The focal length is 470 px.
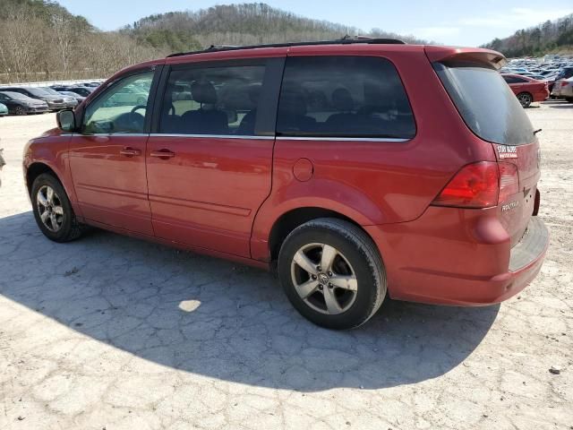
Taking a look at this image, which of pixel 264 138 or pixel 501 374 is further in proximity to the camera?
pixel 264 138

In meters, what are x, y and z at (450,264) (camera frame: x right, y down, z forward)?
(0.93, 0.28, 2.65)

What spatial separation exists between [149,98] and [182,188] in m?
0.90

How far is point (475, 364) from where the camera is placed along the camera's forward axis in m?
2.81

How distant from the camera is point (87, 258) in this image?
4578 millimetres

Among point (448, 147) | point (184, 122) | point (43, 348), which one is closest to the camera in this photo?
point (448, 147)

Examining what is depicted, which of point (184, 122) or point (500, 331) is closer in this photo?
point (500, 331)

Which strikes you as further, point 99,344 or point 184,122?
point 184,122

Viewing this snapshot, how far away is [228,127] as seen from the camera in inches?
136

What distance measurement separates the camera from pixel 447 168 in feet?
8.37

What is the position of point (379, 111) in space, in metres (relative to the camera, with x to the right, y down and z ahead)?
(0.56, -0.63, 2.83)

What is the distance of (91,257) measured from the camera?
4.60m

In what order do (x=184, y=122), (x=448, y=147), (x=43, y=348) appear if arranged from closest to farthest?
1. (x=448, y=147)
2. (x=43, y=348)
3. (x=184, y=122)

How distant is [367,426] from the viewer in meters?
2.32

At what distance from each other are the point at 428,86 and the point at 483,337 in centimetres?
168

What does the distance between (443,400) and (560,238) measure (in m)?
3.09

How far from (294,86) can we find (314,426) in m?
2.12

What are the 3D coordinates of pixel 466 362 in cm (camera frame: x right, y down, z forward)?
(109, 89, 283)

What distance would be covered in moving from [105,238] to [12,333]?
1.99 metres

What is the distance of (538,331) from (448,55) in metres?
1.91

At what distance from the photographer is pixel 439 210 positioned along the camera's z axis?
2.61m

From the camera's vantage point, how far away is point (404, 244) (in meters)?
2.75

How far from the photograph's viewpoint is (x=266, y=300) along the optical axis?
12.0 feet
